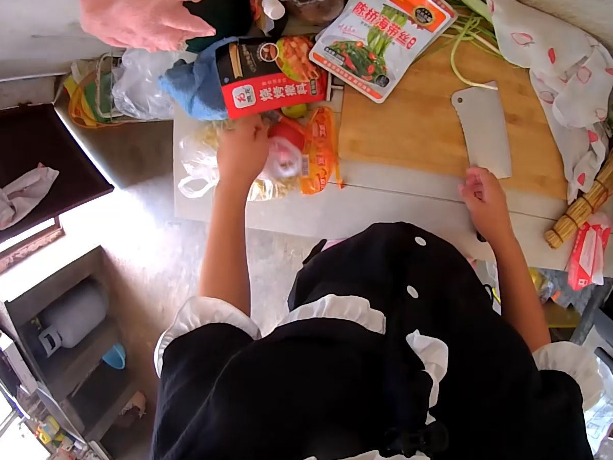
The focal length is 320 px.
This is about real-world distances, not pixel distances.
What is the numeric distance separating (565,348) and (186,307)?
1.417 feet

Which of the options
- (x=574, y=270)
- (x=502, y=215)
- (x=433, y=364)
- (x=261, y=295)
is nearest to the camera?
(x=433, y=364)

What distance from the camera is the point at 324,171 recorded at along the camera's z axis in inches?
21.40

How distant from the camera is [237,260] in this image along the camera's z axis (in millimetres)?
424

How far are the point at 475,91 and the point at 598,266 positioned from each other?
1.621 feet

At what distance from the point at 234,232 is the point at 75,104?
1.73 metres

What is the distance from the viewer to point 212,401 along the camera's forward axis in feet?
0.65

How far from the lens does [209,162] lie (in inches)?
20.54

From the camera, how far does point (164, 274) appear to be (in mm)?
1838

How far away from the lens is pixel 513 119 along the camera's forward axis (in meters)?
0.45

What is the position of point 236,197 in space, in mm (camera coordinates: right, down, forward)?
(-96, -44, 418)

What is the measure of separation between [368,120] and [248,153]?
216 millimetres

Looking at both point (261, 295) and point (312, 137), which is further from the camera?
point (261, 295)

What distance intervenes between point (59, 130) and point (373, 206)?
6.808 ft

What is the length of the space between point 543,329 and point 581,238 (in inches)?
12.87

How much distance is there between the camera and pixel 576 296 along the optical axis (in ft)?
2.29

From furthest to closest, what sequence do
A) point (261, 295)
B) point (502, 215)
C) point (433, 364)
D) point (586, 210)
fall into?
point (261, 295), point (586, 210), point (502, 215), point (433, 364)

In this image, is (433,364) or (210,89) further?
(210,89)

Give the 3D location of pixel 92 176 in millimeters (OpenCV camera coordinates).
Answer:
(-1299, -320, 1559)

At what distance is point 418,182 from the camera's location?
538mm

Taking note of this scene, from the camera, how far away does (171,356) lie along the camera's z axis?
0.30m

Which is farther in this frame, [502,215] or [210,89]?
[210,89]

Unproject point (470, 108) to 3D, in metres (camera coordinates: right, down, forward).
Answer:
(0.280, -0.213, 0.463)
